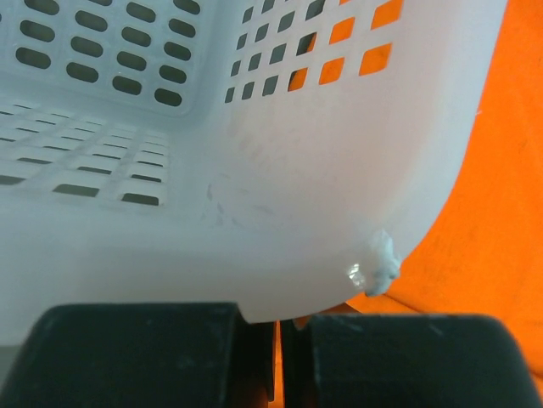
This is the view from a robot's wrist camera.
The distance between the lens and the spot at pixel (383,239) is 7.5 cm.
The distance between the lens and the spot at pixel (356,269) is 7.3 cm.
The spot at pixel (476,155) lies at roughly 19.3 cm from the camera.
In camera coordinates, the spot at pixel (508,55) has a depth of 19.3 cm.
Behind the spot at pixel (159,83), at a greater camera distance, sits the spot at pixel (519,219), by 5.0 cm.
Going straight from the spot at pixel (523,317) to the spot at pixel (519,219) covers 6.6 cm.
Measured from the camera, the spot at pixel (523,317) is 21.7 cm away.
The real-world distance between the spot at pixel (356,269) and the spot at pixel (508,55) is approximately 19.8 cm.
